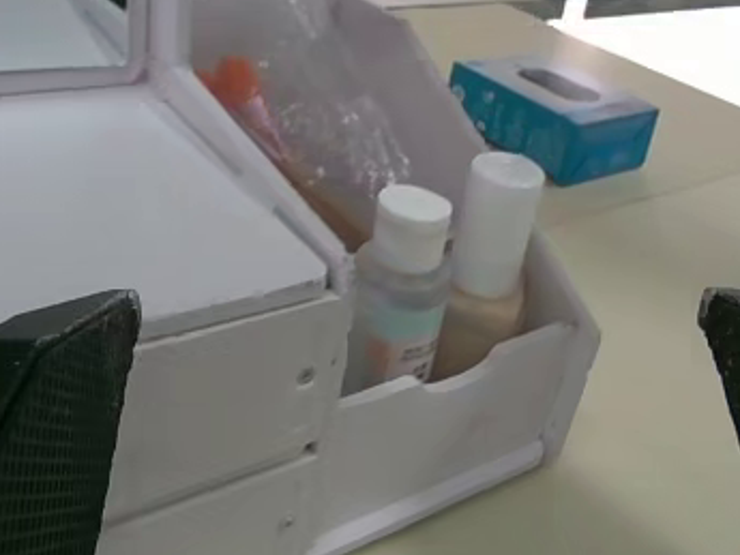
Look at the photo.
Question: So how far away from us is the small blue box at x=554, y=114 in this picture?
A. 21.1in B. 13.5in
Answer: A

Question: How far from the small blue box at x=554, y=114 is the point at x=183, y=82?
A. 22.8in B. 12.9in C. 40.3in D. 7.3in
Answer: B

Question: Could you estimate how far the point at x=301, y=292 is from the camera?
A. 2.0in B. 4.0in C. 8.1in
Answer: C

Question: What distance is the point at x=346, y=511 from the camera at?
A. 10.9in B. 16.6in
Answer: A

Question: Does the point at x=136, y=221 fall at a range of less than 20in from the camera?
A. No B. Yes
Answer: B

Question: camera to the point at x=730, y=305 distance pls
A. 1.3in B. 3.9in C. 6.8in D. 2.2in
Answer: B

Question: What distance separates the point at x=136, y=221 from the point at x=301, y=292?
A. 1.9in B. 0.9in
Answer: A

